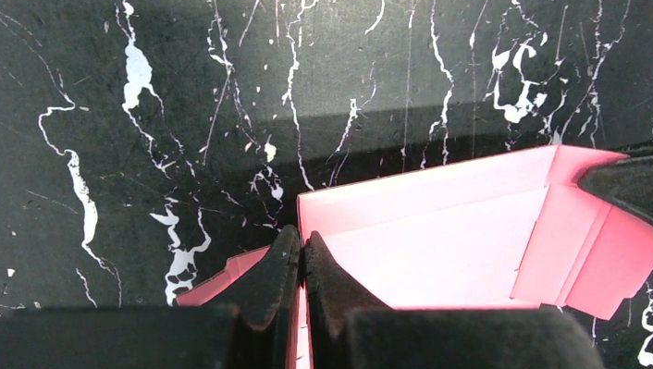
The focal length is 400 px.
**Question:** Compute the depth of the spot at (x=590, y=247) in camera coordinates.
**Answer:** 0.203 m

**Question:** What distance separates the spot at (x=176, y=46) from the camera?
**Answer:** 0.171 m

**Question:** What's the camera depth reading for the spot at (x=122, y=211)?
**Answer:** 0.191 m

**Question:** Could you estimate how far the spot at (x=370, y=302) is from the camera?
**Answer:** 0.081 m

**Question:** Depth of the spot at (x=503, y=251) from the viewer?
**Answer:** 0.203 m

**Question:** What's the camera's distance to the spot at (x=52, y=197)?
**Answer:** 0.182 m

